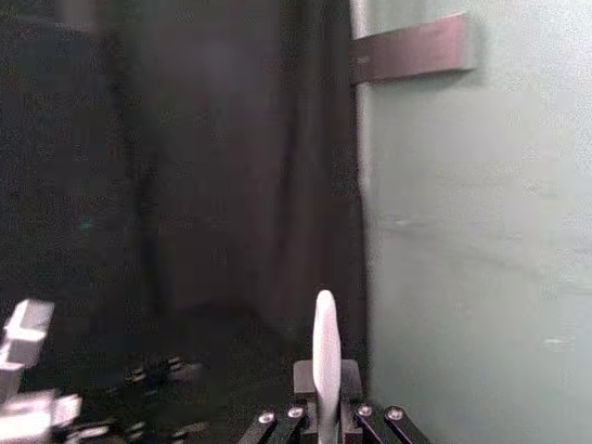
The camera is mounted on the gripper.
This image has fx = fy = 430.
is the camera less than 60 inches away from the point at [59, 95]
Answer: yes
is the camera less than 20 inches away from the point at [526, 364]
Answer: no
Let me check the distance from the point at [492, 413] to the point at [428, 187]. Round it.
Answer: about 17 inches
